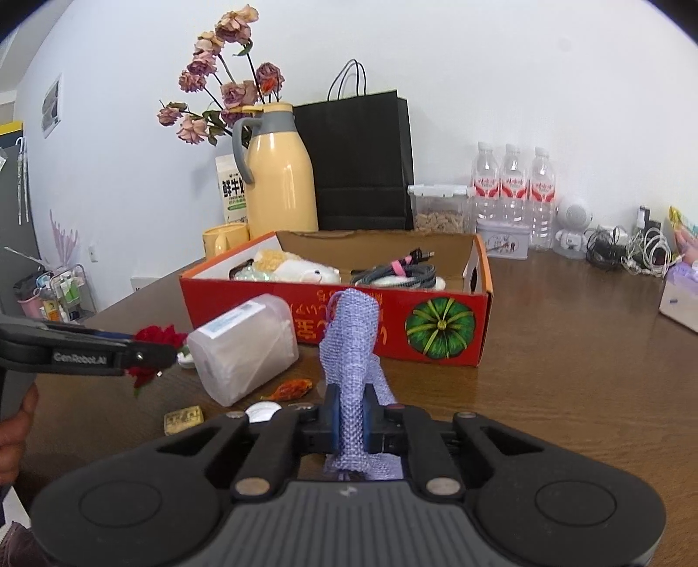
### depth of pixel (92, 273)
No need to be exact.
1.41 m

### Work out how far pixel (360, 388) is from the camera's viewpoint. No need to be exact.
0.13 m

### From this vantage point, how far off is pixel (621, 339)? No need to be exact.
0.28 m

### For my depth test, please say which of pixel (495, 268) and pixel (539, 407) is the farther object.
pixel (495, 268)

